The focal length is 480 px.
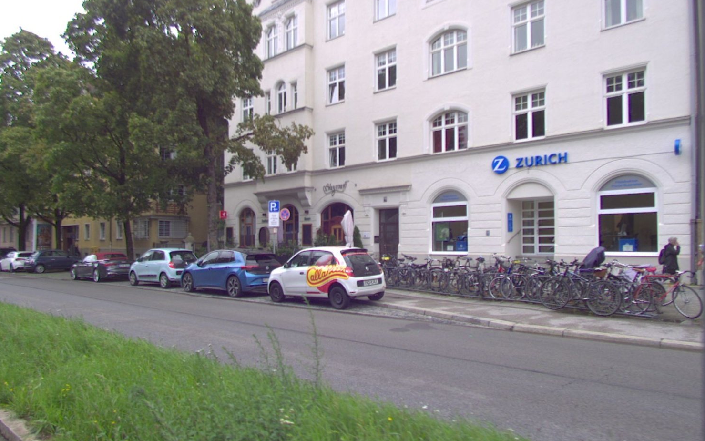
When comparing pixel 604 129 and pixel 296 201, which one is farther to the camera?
pixel 296 201

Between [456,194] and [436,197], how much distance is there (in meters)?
1.01

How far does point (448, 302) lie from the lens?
12.9m

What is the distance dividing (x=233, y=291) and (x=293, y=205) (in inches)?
516

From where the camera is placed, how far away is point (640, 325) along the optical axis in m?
8.78

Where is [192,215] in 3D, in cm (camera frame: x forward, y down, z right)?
(4155, -42, -1410)

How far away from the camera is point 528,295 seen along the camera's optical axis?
453 inches

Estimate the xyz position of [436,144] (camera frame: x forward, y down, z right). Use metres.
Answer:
(22.74, -3.46, 3.96)

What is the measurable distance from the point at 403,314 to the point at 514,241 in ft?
33.9

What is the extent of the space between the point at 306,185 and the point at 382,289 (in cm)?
1479

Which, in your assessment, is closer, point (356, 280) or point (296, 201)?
point (356, 280)

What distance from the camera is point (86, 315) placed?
10582 millimetres

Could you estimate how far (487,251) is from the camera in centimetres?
2002

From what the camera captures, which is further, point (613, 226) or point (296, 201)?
point (296, 201)

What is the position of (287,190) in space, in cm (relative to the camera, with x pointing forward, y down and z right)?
(2736, -165, -376)

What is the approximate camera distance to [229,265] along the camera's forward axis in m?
15.3

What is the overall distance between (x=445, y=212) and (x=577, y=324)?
1593 centimetres

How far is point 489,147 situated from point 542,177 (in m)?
2.51

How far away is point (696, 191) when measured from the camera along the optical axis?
15.6 metres

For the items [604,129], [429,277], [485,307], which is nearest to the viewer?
[485,307]

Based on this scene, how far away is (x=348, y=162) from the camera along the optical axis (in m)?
25.1

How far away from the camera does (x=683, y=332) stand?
27.0ft

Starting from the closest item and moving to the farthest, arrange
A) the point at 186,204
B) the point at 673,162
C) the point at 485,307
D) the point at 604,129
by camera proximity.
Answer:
the point at 485,307, the point at 673,162, the point at 604,129, the point at 186,204
